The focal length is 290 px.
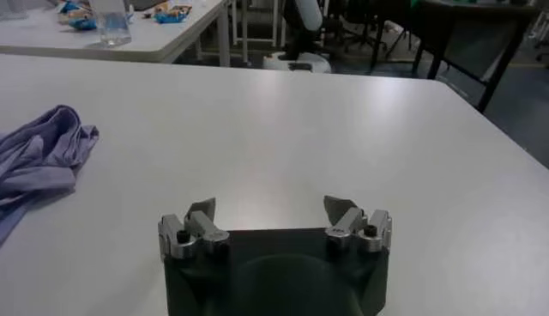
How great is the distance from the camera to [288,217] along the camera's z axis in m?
0.26

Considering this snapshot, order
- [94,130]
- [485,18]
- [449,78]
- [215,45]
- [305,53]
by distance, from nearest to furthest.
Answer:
[94,130] → [485,18] → [305,53] → [449,78] → [215,45]

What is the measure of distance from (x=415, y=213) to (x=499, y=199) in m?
0.10

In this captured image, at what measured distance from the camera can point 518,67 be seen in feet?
10.89

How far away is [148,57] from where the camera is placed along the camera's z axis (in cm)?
64.1

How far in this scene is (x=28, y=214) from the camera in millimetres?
251

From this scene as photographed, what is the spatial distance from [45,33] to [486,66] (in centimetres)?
253.7

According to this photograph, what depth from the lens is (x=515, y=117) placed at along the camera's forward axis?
2277mm

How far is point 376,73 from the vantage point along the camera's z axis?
116.31 inches

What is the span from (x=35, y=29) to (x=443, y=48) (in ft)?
6.92

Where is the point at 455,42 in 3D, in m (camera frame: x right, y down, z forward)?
(1.403, -0.932, 2.219)

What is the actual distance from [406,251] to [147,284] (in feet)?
0.67

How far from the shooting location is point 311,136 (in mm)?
377

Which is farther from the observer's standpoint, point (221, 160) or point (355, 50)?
point (355, 50)

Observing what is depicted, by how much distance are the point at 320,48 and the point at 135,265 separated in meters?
3.41

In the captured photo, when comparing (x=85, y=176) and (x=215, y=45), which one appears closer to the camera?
(x=85, y=176)

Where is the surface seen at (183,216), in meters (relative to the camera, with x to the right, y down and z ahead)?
(-0.086, 0.050, 0.258)

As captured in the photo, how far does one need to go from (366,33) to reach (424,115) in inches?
141.16

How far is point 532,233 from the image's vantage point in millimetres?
259

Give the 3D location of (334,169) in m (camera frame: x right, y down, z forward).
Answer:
(0.064, 0.010, 0.323)

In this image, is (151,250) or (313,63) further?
(313,63)

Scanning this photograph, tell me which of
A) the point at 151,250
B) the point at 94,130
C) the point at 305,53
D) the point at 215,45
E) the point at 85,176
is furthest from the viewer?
the point at 215,45

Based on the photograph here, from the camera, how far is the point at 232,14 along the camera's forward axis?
12.178 feet
